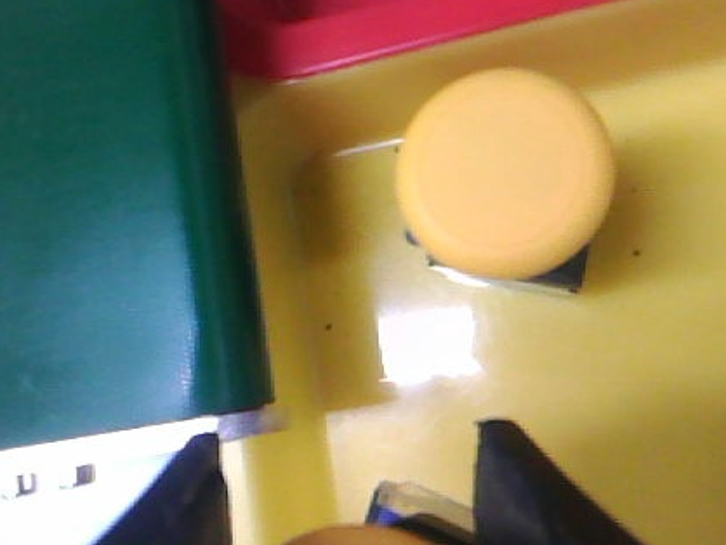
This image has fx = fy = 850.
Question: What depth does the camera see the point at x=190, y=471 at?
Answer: Its depth is about 10.0 centimeters.

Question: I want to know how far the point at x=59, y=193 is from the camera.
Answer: That's 17.9 centimeters.

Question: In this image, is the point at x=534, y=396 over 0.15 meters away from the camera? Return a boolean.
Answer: True

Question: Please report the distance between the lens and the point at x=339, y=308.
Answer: 23.6 centimeters, roughly.

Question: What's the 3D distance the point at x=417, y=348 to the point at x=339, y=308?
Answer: roughly 2.4 centimeters

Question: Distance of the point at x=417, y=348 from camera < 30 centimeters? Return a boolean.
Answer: True

